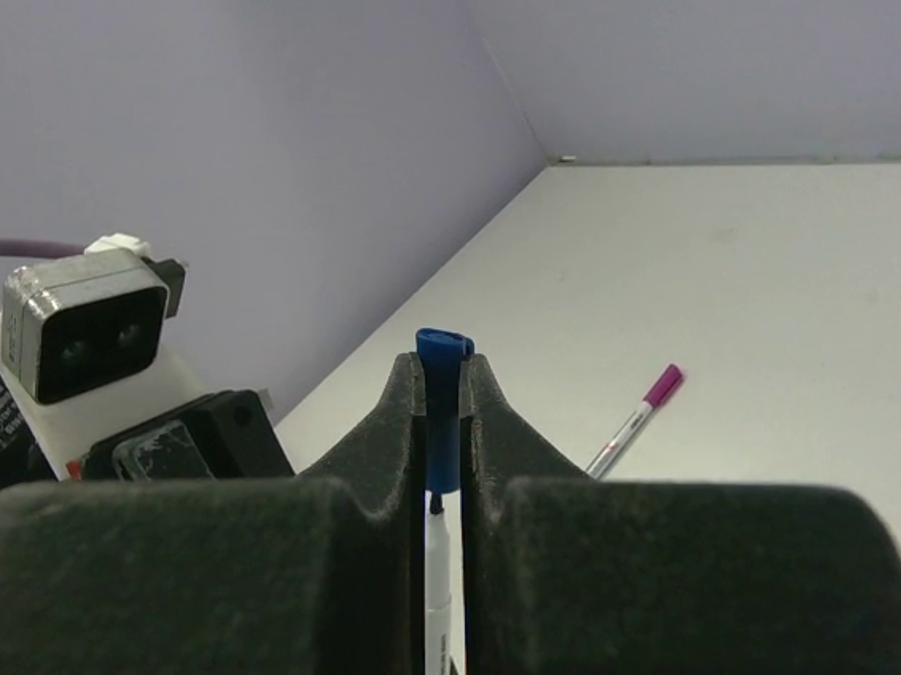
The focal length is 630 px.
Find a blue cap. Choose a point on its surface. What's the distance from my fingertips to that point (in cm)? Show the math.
Where the fingertips would meet: pixel (445, 367), depth ≈ 15.0 cm
Blue cap: pixel (444, 349), depth ≈ 13.7 cm
Forward = object depth - fingertip depth = 13.7 - 15.0 = -1.3 cm
Right of the fingertips ≈ 0.0 cm
Down from the fingertips ≈ -0.5 cm
Straight-line distance = sqrt(forward^2 + right^2 + down^2) = sqrt((-1.3)^2 + 0.0^2 + (-0.5)^2) = 1.4 cm
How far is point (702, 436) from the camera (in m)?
0.453
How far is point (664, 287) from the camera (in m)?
0.604
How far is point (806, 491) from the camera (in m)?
0.035
